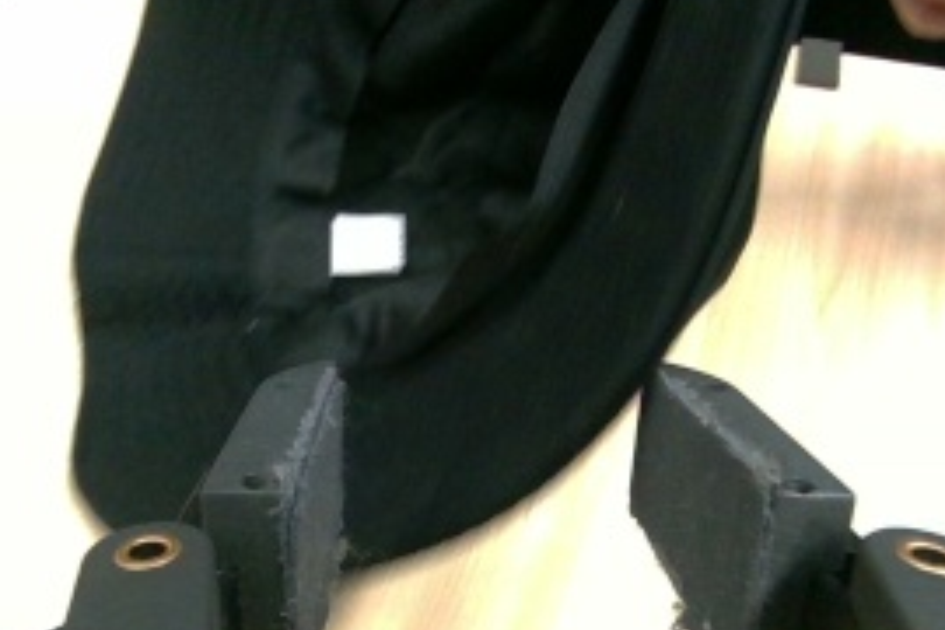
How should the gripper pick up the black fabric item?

Close the jaws gently on a single edge of the fabric and lift slowly, since it is soft and can fold or slip.

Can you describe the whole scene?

A robot gripper's two dark jaws reach in from the bottom of the view towards a black fabric item that looks like a hat or cap. The item lies on a brightly lit, pale wood-look surface. A bit of what looks like skin shows at the top right corner.

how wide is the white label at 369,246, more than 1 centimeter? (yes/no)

yes

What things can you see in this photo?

There is a black fabric item with a small white tag, two dark gripper jaws, a pale wood-look surface and a small grey square at the upper right.

